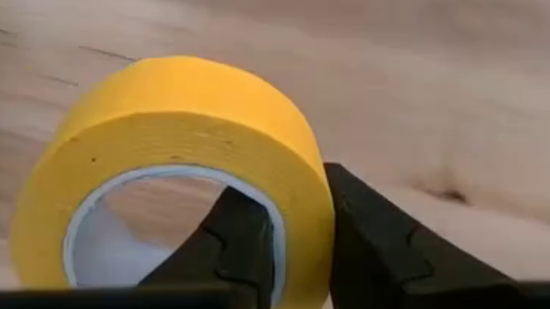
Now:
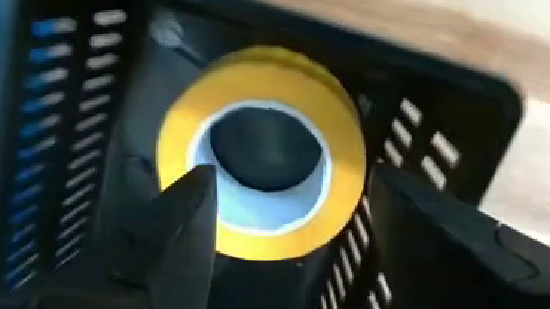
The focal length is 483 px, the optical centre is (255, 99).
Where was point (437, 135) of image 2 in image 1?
out of view
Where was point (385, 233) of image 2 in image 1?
on the gripper
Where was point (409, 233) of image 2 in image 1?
on the gripper
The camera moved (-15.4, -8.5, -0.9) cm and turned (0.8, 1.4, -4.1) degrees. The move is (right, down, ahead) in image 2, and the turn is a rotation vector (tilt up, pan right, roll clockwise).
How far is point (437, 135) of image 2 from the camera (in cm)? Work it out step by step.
Same point in image 1: out of view, so can't triangulate
Estimated depth ≈ 11.8 cm
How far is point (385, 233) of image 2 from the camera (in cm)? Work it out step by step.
Same point in image 1: it moves with the camera, so can't triangulate
Estimated depth ≈ 9.4 cm
